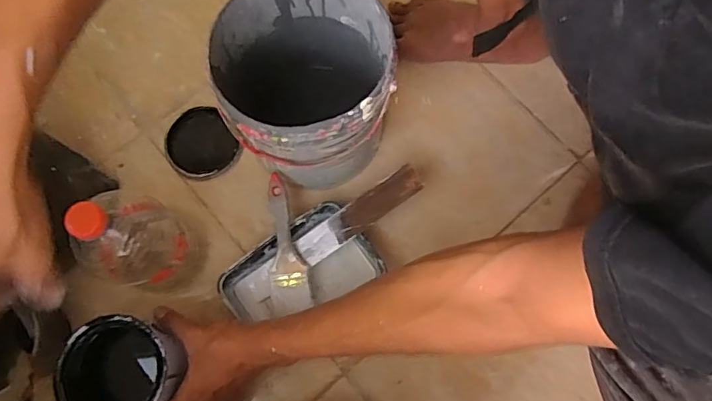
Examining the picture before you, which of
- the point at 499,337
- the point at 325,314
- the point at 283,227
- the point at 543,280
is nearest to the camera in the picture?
the point at 543,280

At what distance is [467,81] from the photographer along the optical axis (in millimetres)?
670

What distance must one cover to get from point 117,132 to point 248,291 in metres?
0.28

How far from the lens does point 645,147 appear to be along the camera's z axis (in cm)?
32.6

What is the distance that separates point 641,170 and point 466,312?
15.3 centimetres

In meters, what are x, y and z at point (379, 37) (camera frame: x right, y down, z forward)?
(0.025, -0.171, 0.531)

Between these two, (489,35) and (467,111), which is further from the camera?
(467,111)

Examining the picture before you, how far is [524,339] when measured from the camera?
0.33m

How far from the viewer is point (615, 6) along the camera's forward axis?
0.946 feet

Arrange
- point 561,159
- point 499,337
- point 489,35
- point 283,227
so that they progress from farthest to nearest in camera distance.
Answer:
point 561,159 → point 283,227 → point 489,35 → point 499,337

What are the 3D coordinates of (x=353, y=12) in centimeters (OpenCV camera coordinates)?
(-0.3, -20.0, 54.1)

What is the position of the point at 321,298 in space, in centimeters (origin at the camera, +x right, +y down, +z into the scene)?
(-4.2, 11.9, 60.4)

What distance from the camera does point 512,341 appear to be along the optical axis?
338 mm

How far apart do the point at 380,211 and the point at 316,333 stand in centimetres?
18.9

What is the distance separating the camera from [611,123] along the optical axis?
1.160 feet

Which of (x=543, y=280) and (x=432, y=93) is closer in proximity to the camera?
(x=543, y=280)

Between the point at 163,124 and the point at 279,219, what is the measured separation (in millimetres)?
225

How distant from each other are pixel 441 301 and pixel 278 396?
12.10 inches

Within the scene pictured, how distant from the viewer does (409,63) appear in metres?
0.67

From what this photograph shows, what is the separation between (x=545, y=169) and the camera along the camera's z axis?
25.28 inches

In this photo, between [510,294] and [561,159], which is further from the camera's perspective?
[561,159]

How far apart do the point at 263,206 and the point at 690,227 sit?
474mm

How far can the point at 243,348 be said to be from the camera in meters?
0.47
